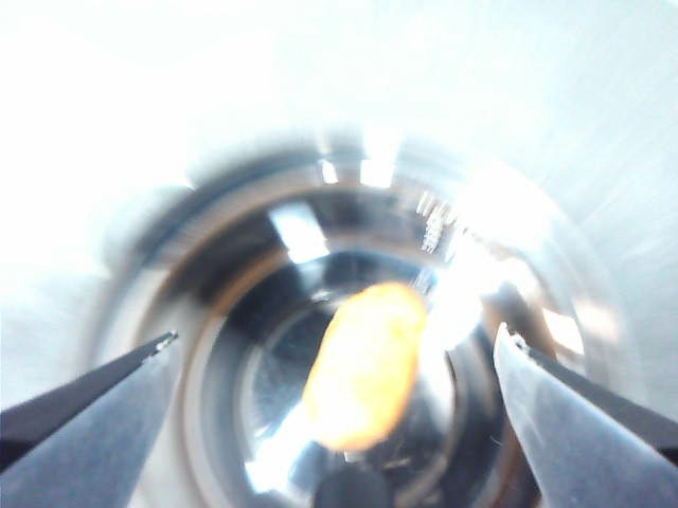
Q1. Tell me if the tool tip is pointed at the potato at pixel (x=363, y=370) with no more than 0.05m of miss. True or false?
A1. false

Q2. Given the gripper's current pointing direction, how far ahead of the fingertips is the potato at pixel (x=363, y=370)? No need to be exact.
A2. roughly 8cm

